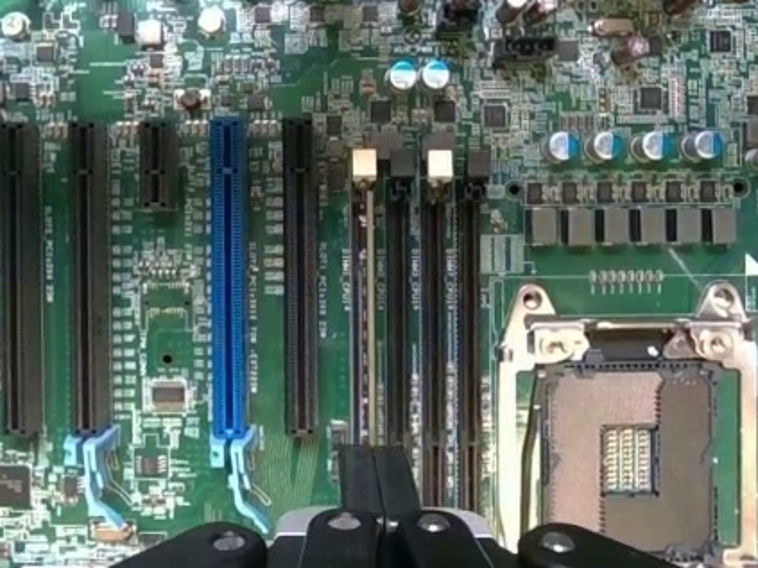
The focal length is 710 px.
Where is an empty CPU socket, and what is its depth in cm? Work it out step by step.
Pixel: (633, 454)
Endpoints: (542, 456), (712, 459)
Apparent size = √((712 - 542)² + (459 - 456)²) = 170 px
Physical size ≈ 5.0 cm
Depth = focal length · physical size / apparent size = 710 · 5.0 / 170 = 20.9 cm
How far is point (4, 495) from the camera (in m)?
0.208
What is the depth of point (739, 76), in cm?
20.7
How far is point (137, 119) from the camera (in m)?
0.209
